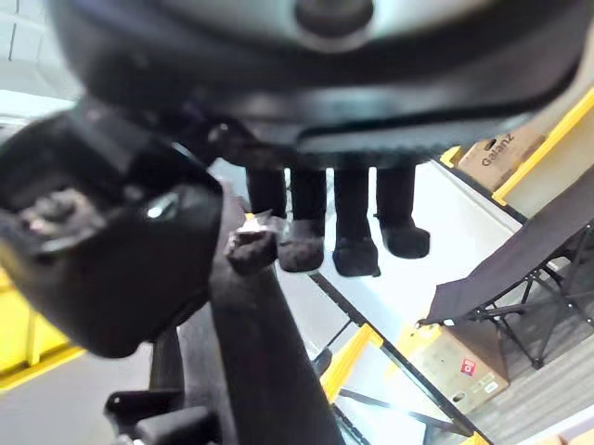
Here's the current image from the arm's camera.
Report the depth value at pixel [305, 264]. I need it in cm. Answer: 10.4 centimeters
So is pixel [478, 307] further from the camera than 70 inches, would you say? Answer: no
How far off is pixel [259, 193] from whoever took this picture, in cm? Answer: 11.1 centimeters
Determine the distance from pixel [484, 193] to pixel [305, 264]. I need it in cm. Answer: 202.7 centimeters
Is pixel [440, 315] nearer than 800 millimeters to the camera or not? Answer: no
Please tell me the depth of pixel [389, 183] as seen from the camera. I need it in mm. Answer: 107 millimeters
